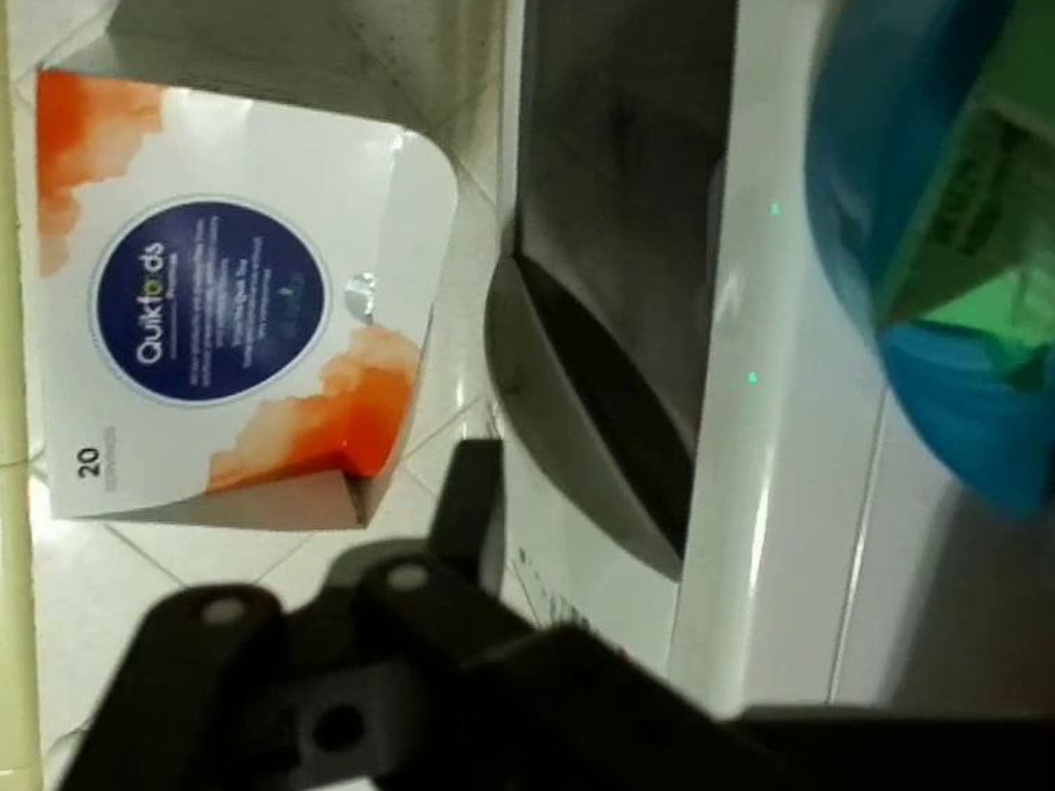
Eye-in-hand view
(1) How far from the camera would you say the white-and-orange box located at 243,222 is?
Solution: ~300 millimetres
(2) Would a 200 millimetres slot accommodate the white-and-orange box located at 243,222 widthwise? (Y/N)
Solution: Y
